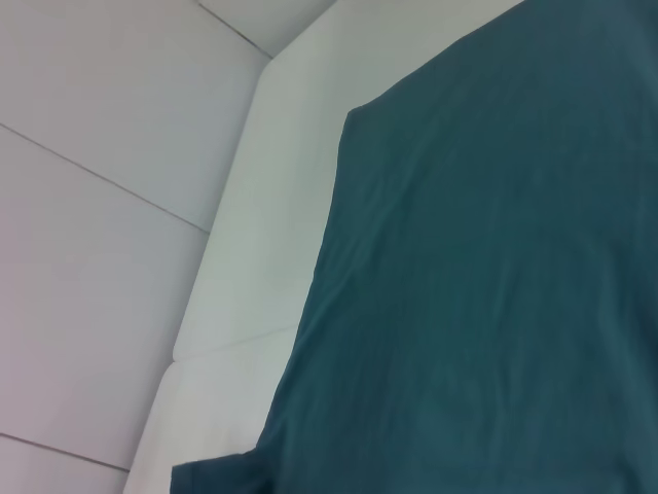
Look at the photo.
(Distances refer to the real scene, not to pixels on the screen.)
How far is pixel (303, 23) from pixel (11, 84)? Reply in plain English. Just about 48.6 cm.
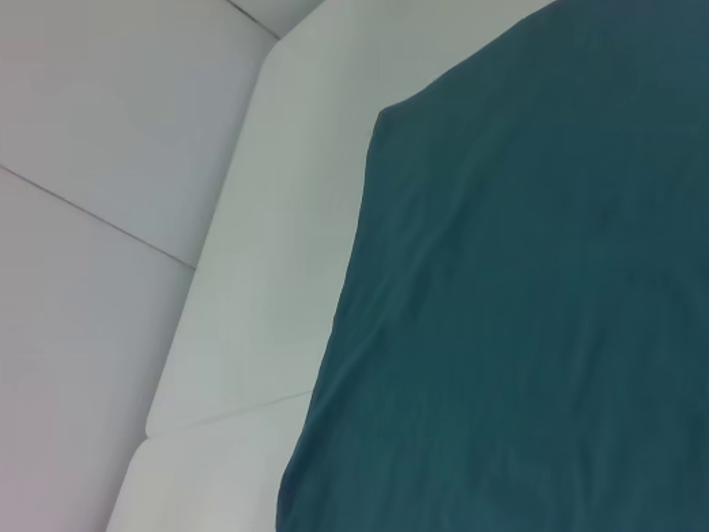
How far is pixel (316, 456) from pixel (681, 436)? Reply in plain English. Just about 29.6 cm.
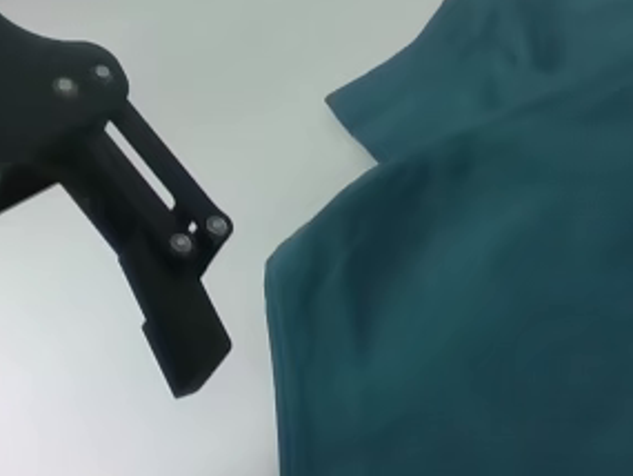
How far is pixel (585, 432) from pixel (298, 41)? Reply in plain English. Just about 25.7 cm.
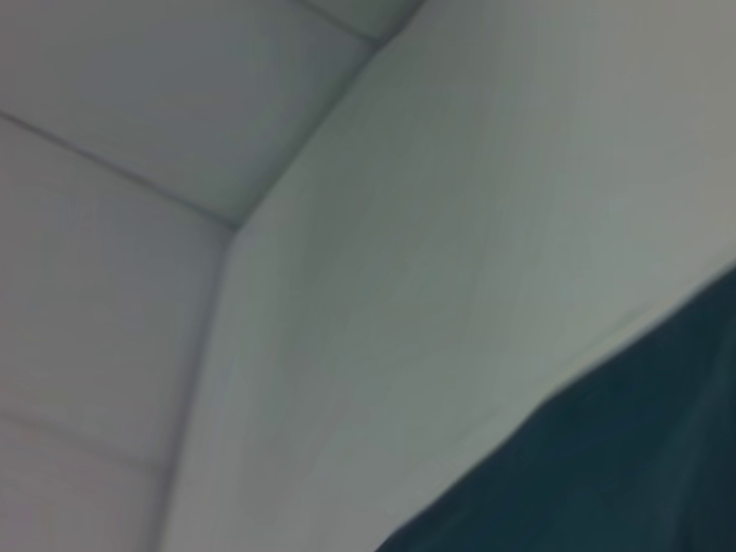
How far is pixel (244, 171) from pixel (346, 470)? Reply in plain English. Just about 64.6 cm.
